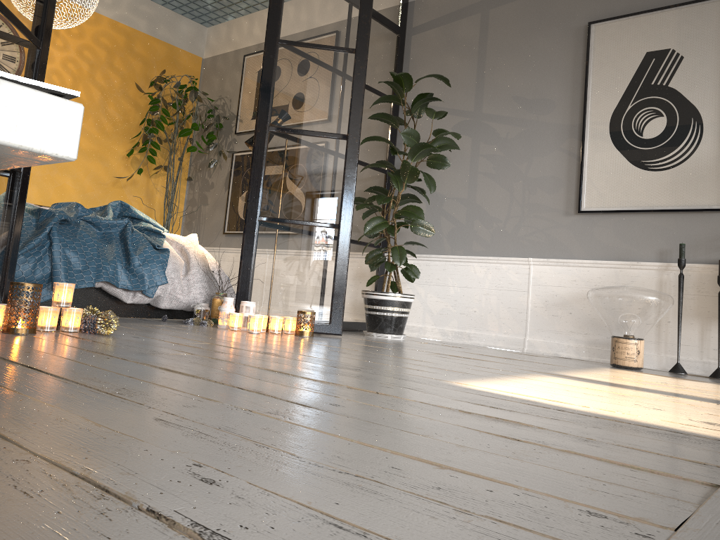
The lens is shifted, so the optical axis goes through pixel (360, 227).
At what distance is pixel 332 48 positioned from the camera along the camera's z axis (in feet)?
12.7

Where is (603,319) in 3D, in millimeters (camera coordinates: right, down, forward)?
(1317, 498, 3362)

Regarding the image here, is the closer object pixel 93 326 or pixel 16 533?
pixel 16 533

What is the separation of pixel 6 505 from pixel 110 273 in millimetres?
2935

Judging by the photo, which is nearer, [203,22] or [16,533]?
[16,533]

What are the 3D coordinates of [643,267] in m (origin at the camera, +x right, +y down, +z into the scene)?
(1.63, 0.23, 3.58)

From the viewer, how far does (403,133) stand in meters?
3.78

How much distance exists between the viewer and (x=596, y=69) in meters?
3.91

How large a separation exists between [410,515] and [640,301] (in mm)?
2784

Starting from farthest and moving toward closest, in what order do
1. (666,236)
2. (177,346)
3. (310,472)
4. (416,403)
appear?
(666,236) > (177,346) > (416,403) > (310,472)

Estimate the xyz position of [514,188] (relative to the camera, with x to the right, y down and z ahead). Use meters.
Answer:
(1.03, -0.26, 4.17)

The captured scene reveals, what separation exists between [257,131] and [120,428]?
2889 millimetres

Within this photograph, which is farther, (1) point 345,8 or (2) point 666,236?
(1) point 345,8

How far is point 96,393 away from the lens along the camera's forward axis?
1314 mm

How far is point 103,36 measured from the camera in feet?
19.0

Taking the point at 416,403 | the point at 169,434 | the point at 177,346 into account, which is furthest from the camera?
the point at 177,346

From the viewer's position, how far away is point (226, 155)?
6182 mm

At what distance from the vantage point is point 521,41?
169 inches

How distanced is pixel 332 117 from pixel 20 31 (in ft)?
5.85

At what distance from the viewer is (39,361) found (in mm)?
1676

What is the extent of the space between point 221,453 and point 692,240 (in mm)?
3259

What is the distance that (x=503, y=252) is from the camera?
13.6ft

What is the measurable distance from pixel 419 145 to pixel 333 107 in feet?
1.91
